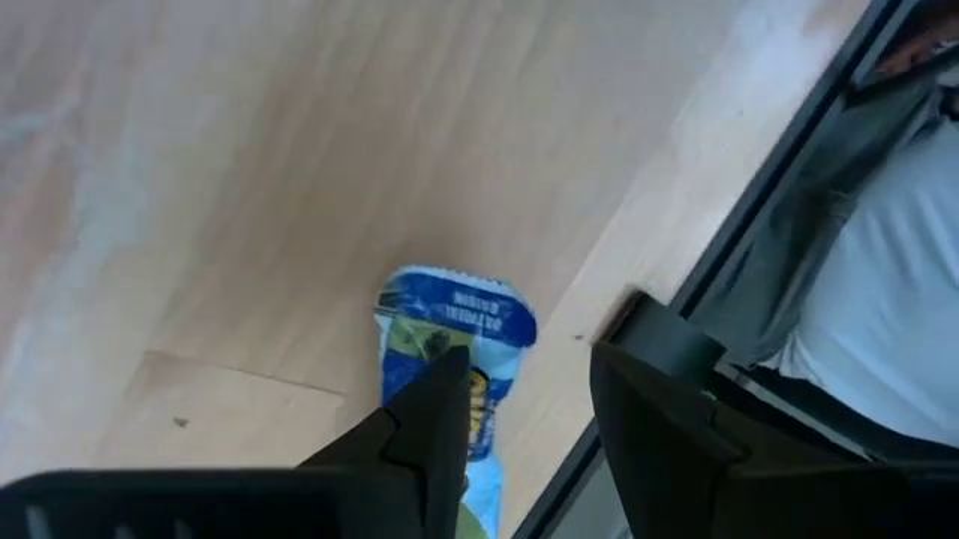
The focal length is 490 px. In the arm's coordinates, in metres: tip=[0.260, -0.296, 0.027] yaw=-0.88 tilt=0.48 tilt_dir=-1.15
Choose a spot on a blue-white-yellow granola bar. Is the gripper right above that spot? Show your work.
Blue-white-yellow granola bar: pixel (450, 319)
Where the gripper would land: (526, 356)
Error right in the image ≈ -0.016 m
Error up in the image ≈ 0.011 m
Image right, in the arm's axes = (cos(yaw), sin(yaw)) = (cos(-0.88), sin(-0.88)) = (0.637, -0.771)
Image up, in the arm's axes = (-sin(yaw), cos(yaw)) = (0.771, 0.637)
Move = error right * image right + error up * image up = -0.016 * (0.637, -0.771) + 0.011 * (0.771, 0.637) = (-0.002, 0.019) m
New position = tip + move = (0.260, -0.296) + (-0.002, 0.019) = (0.258, -0.277) m
Distance to move = sqrt((-0.002)^2 + 0.019^2) = 0.019 m
Lined up (within 0.02 m)? 0.019 < 0.02, so yes
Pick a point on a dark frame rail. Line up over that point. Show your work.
Dark frame rail: pixel (779, 165)
Where the gripper would land: (526, 356)
Error right in the image ≈ 0.103 m
Error up in the image ≈ 0.028 m
Image right, in the arm's axes = (cos(yaw), sin(yaw)) = (cos(-0.88), sin(-0.88)) = (0.637, -0.771)
Image up, in the arm's axes = (-sin(yaw), cos(yaw)) = (0.771, 0.637)
Move = error right * image right + error up * image up = 0.103 * (0.637, -0.771) + 0.028 * (0.771, 0.637) = (0.087, -0.062) m
New position = tip + move = (0.260, -0.296) + (0.087, -0.062) = (0.347, -0.358) m
Distance to move = sqrt(0.087^2 + (-0.062)^2) = 0.107 m
Lined up to begin with (within 0.02 m)? 0.107 >= 0.02, so no
